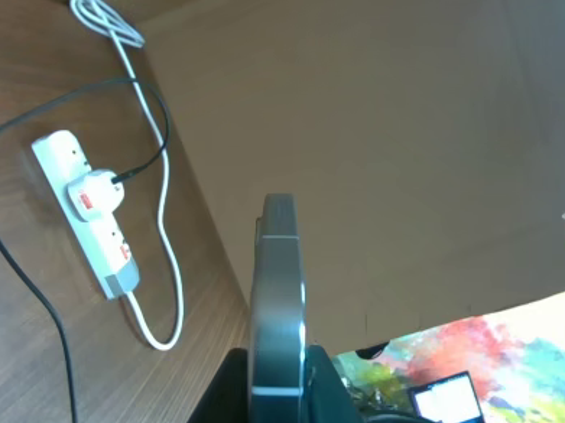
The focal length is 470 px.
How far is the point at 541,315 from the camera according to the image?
2.359 meters

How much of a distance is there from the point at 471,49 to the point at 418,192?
0.876 ft

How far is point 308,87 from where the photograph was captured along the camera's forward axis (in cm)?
86.0

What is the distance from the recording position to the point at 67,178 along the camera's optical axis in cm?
51.4

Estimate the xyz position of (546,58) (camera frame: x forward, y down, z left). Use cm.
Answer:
(79.2, -26.0, -44.9)

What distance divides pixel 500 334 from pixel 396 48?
2.058 m

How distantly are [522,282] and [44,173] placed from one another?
0.856 metres

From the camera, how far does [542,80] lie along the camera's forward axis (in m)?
0.804

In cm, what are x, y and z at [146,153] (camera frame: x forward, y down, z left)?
(76.3, -9.5, 22.3)

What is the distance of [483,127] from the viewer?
2.757 feet

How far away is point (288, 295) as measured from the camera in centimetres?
7.6

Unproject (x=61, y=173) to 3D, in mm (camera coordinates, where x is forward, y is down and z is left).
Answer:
(512, -42, 244)

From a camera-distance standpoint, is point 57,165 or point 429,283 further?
point 429,283

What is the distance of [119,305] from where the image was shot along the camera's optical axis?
56.8 cm

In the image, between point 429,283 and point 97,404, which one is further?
point 429,283

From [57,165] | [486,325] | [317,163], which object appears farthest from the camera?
[486,325]

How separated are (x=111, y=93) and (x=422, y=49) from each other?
527 millimetres

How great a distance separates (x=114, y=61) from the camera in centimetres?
75.5

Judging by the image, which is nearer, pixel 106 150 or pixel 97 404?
pixel 97 404

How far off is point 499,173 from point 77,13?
0.755m

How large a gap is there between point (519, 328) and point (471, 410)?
0.487m

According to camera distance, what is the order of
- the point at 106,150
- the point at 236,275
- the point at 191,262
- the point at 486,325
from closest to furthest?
the point at 106,150 → the point at 191,262 → the point at 236,275 → the point at 486,325

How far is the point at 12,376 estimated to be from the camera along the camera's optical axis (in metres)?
0.393
